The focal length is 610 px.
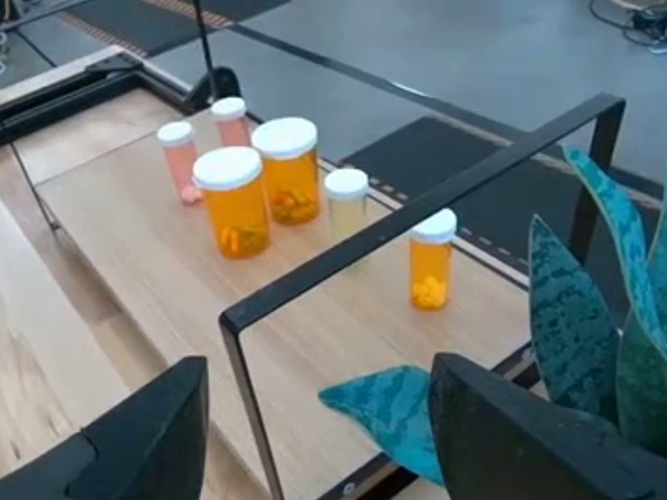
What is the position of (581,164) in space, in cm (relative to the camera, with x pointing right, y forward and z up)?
(6.0, 15.8, 2.1)

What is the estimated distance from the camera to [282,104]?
8.658ft

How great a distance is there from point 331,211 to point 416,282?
7.3 cm

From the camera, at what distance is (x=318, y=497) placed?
0.942ft

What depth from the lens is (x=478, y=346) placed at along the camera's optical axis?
34.9cm

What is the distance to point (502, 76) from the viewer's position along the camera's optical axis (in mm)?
2636

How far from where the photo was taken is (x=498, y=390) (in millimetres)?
90

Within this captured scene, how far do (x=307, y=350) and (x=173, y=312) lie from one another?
97 mm

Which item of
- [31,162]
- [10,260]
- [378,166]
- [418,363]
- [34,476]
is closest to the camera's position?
[34,476]

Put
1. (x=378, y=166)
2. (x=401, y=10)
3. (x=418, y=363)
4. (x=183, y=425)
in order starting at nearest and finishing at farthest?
1. (x=183, y=425)
2. (x=418, y=363)
3. (x=378, y=166)
4. (x=401, y=10)

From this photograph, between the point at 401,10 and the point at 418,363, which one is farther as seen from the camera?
the point at 401,10

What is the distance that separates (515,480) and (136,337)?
399mm

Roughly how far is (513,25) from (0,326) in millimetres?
2995

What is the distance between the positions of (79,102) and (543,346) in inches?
27.81

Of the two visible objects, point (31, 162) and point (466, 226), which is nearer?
point (466, 226)

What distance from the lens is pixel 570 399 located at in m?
0.21

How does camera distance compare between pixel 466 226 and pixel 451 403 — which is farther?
pixel 466 226

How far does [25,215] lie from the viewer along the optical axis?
577 millimetres

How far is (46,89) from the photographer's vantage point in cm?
77.9

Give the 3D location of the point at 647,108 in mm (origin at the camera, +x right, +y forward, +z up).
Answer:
(1102, 2312, 499)

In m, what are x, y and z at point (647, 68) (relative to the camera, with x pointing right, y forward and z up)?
(1.215, 2.555, 0.705)

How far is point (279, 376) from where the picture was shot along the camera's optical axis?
1.127 feet

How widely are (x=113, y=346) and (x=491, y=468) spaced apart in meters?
0.40
